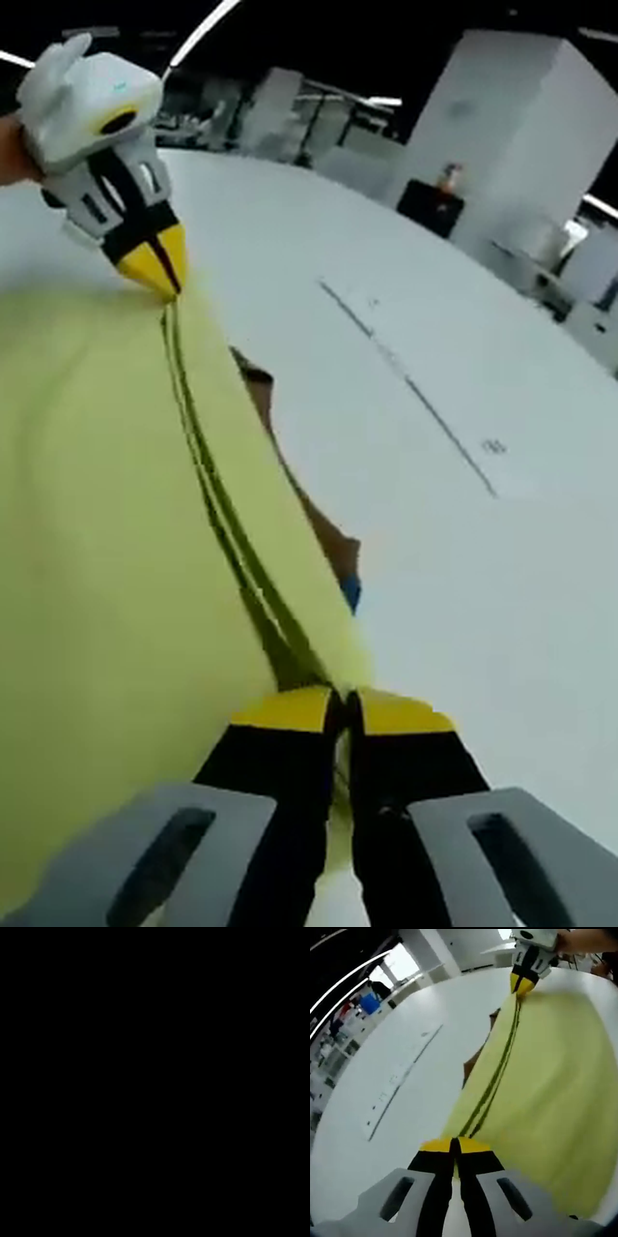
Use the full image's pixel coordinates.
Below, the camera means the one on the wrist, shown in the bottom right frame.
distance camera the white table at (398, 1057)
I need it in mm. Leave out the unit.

286

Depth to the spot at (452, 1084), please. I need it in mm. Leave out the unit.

180

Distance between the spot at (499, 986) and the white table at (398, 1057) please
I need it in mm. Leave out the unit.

324

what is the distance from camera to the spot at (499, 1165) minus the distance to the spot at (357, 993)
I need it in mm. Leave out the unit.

-3498

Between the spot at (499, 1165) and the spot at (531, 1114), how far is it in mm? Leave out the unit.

67

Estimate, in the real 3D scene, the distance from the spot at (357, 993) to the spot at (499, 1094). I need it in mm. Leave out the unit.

6961

